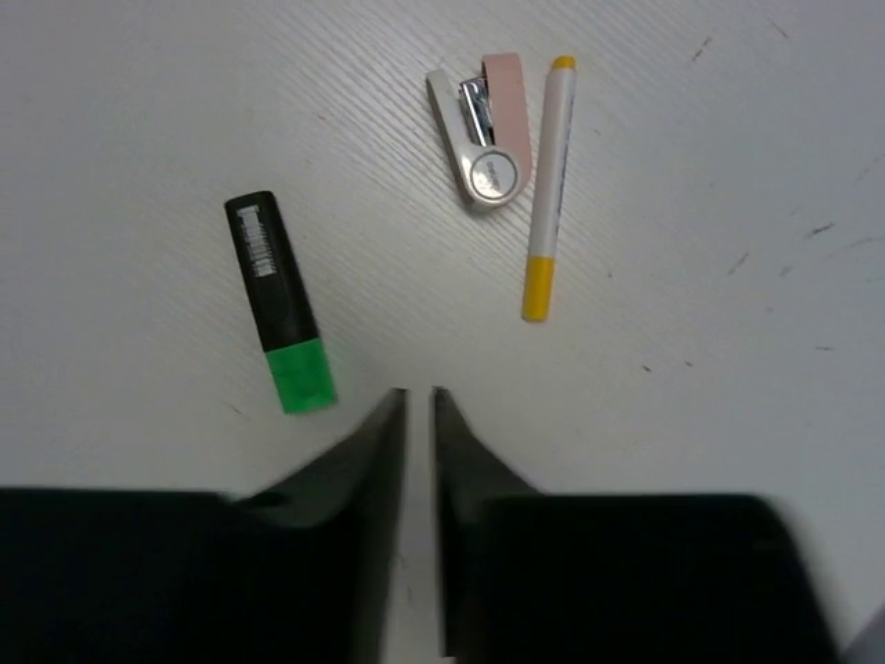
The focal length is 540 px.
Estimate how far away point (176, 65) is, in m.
0.25
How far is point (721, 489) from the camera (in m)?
0.28
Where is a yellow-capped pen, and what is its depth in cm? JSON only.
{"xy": [560, 79], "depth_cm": 25.0}
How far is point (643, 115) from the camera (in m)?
0.26
